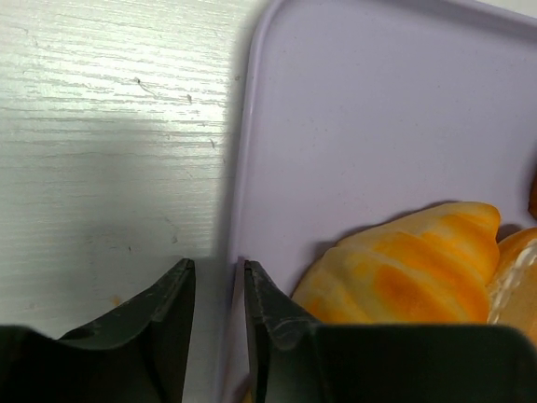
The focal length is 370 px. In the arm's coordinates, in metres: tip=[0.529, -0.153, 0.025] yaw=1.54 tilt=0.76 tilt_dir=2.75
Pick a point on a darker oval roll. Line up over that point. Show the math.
Darker oval roll: at (516, 280)
Where the gripper would land: (216, 266)
Gap right in the image: about 0.135 m
Gap up in the image: about -0.011 m
Image right, in the arm's axes = (cos(yaw), sin(yaw)) = (cos(1.54), sin(1.54)) = (0.031, 1.000)
Image up, in the arm's axes = (-sin(yaw), cos(yaw)) = (-1.000, 0.031)
Move = gap right * image right + gap up * image up = 0.135 * (0.031, 1.000) + (-0.011) * (-1.000, 0.031) = (0.015, 0.135) m
New position = tip + move = (0.529, -0.153) + (0.015, 0.135) = (0.544, -0.018) m
Length of the move = sqrt(0.015^2 + 0.135^2) = 0.136 m
Lined up to begin with (within 0.02 m)? 0.136 >= 0.02, so no
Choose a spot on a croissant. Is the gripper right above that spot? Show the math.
Croissant: at (406, 266)
Where the gripper would land: (216, 266)
Gap right in the image: about 0.062 m
Gap up in the image: about 0.005 m
Image right, in the arm's axes = (cos(yaw), sin(yaw)) = (cos(1.54), sin(1.54)) = (0.031, 1.000)
Image up, in the arm's axes = (-sin(yaw), cos(yaw)) = (-1.000, 0.031)
Move = gap right * image right + gap up * image up = 0.062 * (0.031, 1.000) + 0.005 * (-1.000, 0.031) = (-0.003, 0.062) m
New position = tip + move = (0.529, -0.153) + (-0.003, 0.062) = (0.526, -0.091) m
Length of the move = sqrt((-0.003)^2 + 0.062^2) = 0.062 m
Lined up (within 0.02 m)? 0.062 >= 0.02, so no
